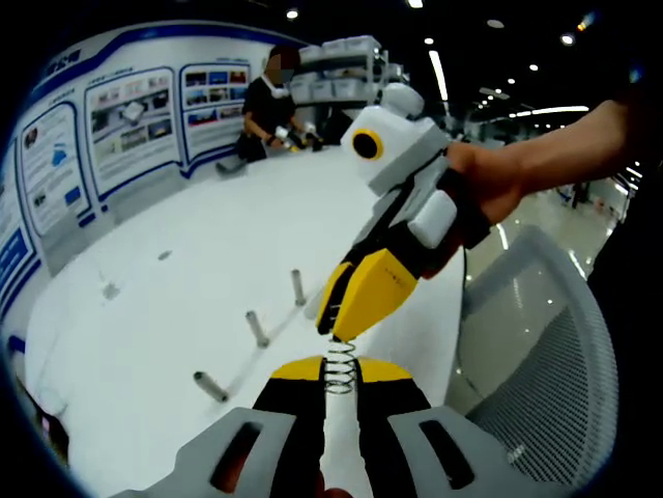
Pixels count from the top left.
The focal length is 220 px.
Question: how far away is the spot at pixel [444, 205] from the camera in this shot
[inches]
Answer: 4.4 in

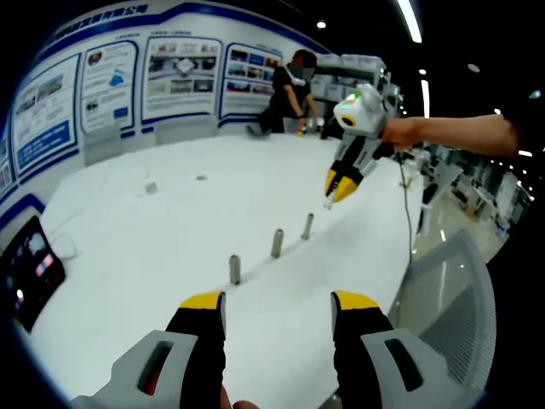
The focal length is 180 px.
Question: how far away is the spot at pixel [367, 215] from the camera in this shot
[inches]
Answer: 18.9 in

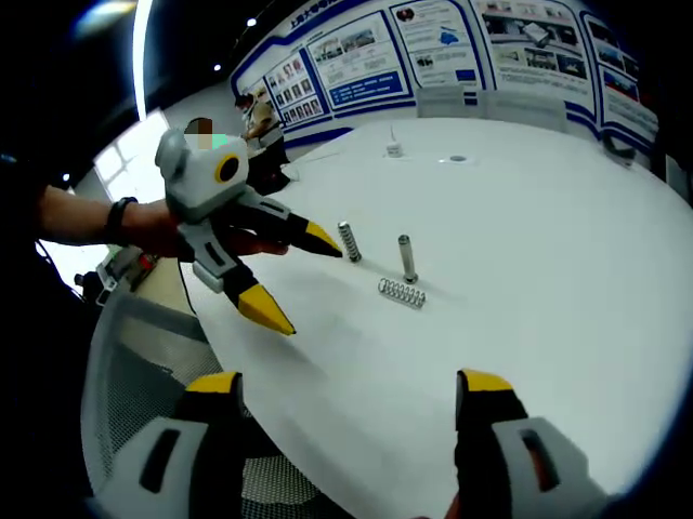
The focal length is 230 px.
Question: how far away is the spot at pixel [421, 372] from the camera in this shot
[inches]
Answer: 6.7 in

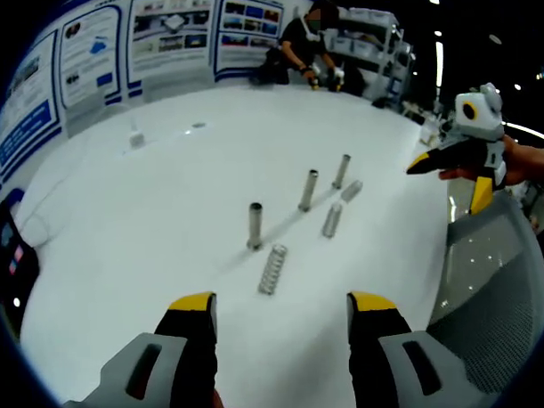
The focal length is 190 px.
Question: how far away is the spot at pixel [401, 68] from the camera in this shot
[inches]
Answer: 77.5 in

